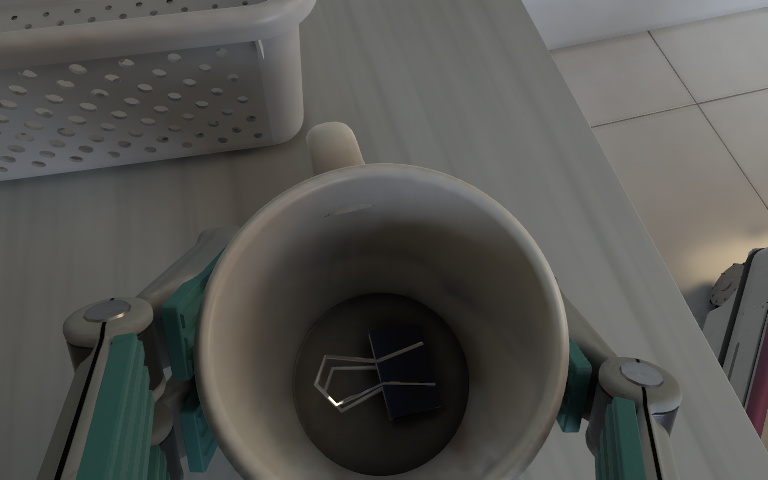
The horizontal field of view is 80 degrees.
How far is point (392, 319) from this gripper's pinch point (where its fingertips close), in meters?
0.059

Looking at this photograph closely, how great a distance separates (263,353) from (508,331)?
0.071m

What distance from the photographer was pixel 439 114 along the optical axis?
0.249 metres

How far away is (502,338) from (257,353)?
0.231 feet

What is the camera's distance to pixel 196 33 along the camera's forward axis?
5.98 inches

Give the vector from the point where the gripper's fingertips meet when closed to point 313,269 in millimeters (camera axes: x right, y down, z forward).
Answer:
(-22, -13, 18)

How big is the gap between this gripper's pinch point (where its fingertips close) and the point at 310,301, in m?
0.044

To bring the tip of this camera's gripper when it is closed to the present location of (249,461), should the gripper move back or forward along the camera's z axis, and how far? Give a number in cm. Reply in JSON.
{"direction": "back", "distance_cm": 4.4}

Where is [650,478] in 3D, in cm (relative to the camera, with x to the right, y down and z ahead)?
(4.1, 3.6, 7.0)

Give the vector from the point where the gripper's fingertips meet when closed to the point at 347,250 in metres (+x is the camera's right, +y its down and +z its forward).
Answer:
(-0.011, -0.019, 0.019)

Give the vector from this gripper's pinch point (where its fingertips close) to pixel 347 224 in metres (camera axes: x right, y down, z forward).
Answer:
(-0.010, -0.027, 0.003)

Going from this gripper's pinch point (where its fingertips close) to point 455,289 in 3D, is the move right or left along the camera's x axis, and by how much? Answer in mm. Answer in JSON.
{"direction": "right", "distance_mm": 25}

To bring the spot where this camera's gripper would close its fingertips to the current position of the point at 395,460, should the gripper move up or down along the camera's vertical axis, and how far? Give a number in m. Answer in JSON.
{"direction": "down", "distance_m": 0.058}

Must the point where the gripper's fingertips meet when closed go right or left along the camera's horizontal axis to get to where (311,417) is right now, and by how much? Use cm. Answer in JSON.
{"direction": "left", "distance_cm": 2.7}

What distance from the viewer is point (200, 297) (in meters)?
0.101

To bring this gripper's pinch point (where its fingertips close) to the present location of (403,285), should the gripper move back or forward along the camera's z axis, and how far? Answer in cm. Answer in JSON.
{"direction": "forward", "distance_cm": 5.0}

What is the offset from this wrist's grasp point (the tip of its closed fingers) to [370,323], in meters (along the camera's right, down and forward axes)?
(-0.005, 0.012, 0.057)

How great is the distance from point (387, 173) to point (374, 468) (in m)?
0.112

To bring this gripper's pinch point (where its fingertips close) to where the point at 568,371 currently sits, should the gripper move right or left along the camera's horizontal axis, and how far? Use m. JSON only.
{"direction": "right", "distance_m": 0.040}

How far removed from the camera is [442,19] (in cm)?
27.8
